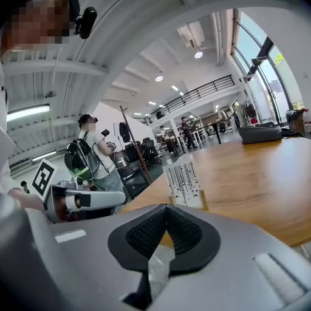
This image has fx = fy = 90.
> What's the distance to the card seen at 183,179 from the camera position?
9.5 in
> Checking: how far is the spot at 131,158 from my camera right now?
124.8 in
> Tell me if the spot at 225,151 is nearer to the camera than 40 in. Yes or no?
yes
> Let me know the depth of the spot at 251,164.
10.6 in
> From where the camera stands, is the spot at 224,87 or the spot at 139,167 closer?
the spot at 139,167
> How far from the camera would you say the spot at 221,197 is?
8.7 in
